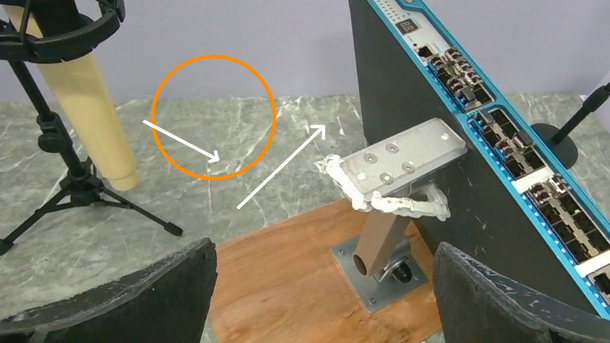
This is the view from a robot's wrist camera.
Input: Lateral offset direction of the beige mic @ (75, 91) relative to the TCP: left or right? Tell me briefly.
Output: Confirmed: left.
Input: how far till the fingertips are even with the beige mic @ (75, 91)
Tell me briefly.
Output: Around 146 mm forward.
